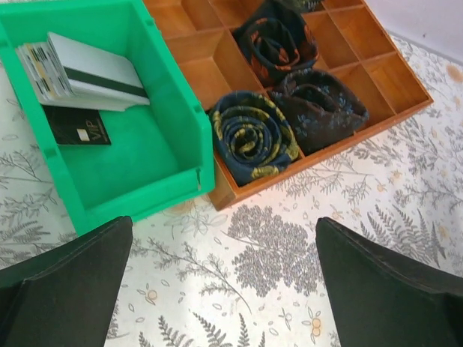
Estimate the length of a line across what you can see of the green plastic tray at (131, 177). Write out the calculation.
Physical span ≈ 11.8 cm
Edges: (31, 126), (175, 64)
Apparent span = √((175 - 31)² + (126 - 64)²) = 157 px
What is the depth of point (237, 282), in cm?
30.1
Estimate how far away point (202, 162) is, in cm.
27.2
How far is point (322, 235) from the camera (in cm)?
14.3
